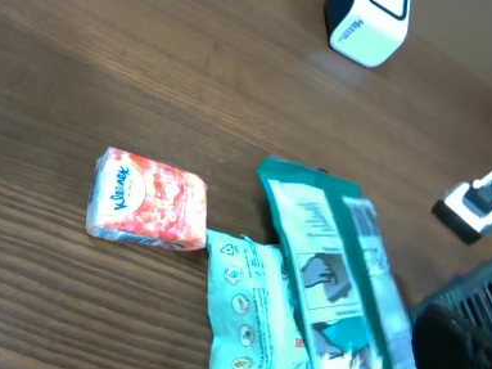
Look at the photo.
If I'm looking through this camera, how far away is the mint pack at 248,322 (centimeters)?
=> 25.2
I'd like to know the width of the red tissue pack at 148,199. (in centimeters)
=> 5.2
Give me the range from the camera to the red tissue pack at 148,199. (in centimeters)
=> 25.5
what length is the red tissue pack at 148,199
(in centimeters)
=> 7.4
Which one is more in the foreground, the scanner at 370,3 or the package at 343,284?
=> package
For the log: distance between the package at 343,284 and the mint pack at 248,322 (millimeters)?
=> 77
